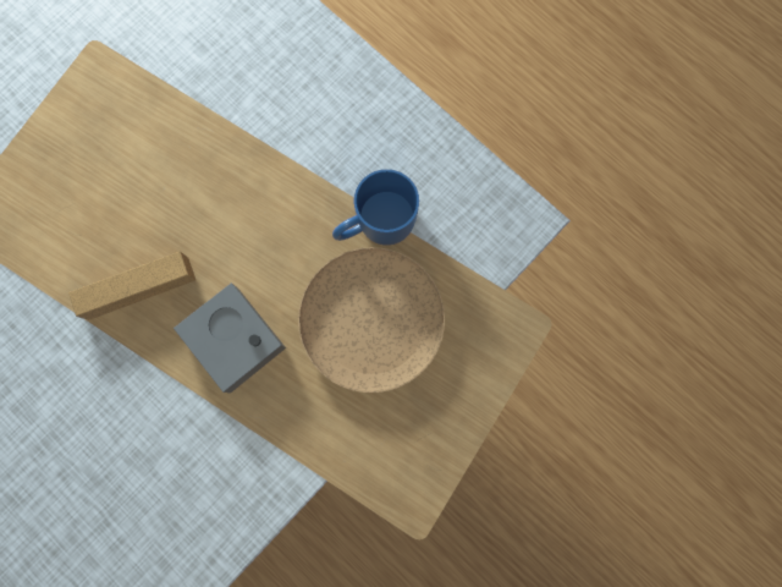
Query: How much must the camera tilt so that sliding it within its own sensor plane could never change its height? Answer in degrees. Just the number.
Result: 10
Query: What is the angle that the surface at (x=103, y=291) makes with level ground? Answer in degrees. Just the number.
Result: 0
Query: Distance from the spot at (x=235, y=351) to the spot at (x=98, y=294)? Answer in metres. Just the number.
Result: 0.172
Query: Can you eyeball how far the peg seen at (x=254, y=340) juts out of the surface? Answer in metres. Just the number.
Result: 0.008
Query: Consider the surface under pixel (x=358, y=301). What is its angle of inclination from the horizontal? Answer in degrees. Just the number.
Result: 0
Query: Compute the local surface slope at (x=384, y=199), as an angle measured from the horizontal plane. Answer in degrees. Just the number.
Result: 1
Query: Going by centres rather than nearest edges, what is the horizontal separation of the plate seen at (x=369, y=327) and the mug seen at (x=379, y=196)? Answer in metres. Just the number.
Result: 0.128
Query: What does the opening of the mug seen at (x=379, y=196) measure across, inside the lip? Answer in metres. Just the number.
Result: 0.068
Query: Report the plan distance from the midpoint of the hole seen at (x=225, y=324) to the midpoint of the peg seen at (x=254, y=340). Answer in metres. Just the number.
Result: 0.039
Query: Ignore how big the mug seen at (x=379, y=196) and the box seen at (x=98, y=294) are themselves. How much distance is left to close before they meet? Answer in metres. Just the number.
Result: 0.171
